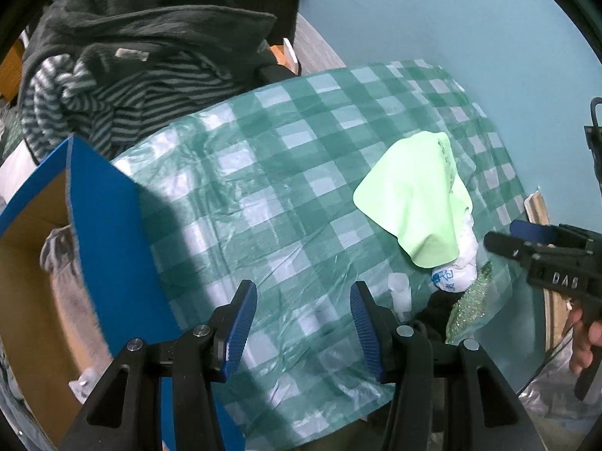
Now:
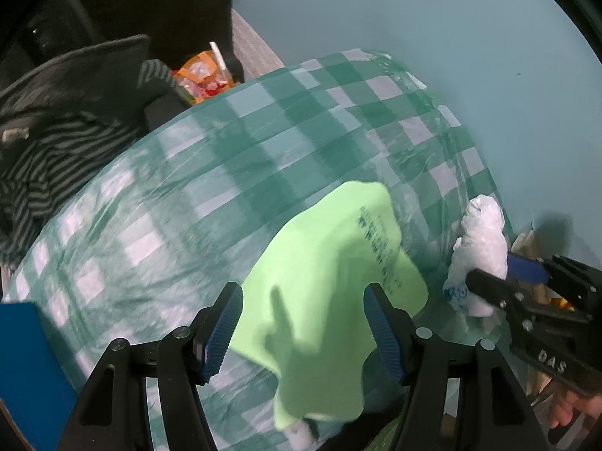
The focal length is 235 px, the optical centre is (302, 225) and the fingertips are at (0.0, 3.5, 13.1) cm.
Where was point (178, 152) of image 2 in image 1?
[323, 92]
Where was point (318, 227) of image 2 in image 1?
[416, 145]
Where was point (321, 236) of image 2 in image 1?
[419, 150]
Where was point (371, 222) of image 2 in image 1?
[443, 147]
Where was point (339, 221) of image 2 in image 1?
[427, 144]
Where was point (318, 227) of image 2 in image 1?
[417, 145]
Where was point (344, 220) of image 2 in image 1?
[430, 143]
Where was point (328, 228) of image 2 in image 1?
[422, 146]
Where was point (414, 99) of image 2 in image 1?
[457, 97]
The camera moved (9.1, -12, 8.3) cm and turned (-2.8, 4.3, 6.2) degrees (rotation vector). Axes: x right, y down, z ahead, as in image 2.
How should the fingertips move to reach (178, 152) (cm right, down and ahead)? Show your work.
Same point in image 1: (323, 92)
Lens distortion: too large to triangulate
Depth by eye: about 16.9 cm
Right of the camera: about -10.2 cm
Down from the camera: about -6.0 cm
Offset = (right, down, depth) - fingertips = (-10.2, -6.0, 16.9) - (0.0, 3.5, 13.1) = (-10.2, -9.5, 3.8) cm
Between the fingers? no
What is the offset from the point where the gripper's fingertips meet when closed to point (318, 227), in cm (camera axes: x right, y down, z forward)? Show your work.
Same point in image 1: (416, 145)
Lens distortion: too large to triangulate
Depth by eye: about 15.4 cm
Right of the camera = (x - centre x) * depth / focal length = (318 - 302) * 15.4 / 235 = 1.0 cm
Down from the camera = (y - centre y) * depth / focal length = (227 - 225) * 15.4 / 235 = 0.1 cm
Offset = (right, down, depth) - fingertips = (1.0, 0.1, 15.4) - (0.0, 3.5, 13.1) = (1.0, -3.4, 2.3) cm
Between the fingers? no
